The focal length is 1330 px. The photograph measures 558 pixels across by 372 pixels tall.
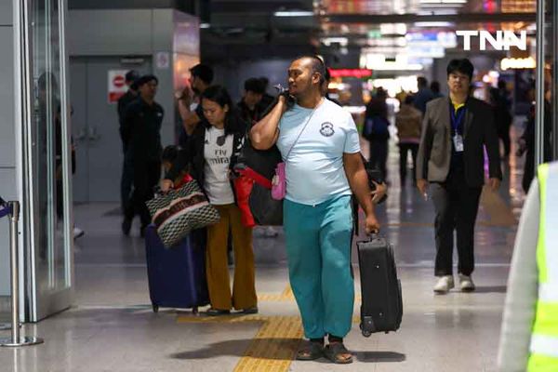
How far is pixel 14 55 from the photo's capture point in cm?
905

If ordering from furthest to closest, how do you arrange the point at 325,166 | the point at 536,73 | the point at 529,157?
the point at 529,157, the point at 536,73, the point at 325,166

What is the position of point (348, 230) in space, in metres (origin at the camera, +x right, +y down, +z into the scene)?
(0.39, 0.25, 7.44)

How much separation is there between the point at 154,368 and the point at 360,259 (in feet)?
4.25

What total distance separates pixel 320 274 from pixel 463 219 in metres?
2.94

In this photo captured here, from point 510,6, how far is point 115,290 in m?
11.3

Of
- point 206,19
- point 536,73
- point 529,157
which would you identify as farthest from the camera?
point 206,19

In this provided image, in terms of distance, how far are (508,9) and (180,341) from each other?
13205 millimetres

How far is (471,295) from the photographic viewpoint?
10273 millimetres

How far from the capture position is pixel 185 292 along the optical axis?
9203mm

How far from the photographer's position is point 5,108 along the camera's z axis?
922cm

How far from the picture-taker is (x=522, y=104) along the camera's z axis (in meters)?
50.3

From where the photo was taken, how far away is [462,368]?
7371 millimetres

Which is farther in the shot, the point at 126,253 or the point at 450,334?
the point at 126,253

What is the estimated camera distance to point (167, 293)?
9.25m

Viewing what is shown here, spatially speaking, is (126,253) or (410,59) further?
(410,59)

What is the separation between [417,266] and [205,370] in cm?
515

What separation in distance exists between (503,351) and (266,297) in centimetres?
711

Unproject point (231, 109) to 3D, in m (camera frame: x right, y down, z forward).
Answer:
(-0.33, -0.53, 9.20)

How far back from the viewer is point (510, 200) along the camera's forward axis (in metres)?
20.1

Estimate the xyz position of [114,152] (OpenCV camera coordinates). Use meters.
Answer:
(-2.45, -0.49, 19.94)

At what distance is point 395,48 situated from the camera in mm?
44938

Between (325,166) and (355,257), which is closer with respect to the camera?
(325,166)
